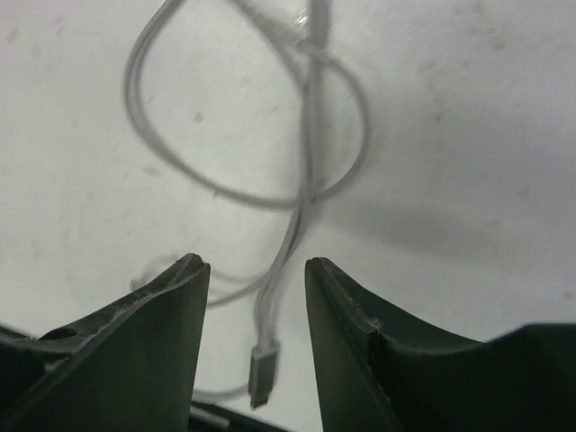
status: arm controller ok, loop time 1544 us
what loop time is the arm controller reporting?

1544 us

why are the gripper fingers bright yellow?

they aren't yellow, they're black or very dark.

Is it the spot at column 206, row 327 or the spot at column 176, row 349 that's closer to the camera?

The spot at column 176, row 349.

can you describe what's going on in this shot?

a thin grey cable lies in loose loops across a pale, speckled surface, and the picture is rather blurry. one end of it, with a small grey connector, hangs between two dark gripper fingers at the bottom. there's also a soft shadow on the surface to the right.

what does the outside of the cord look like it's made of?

it looks like flexible plastic or rubber.

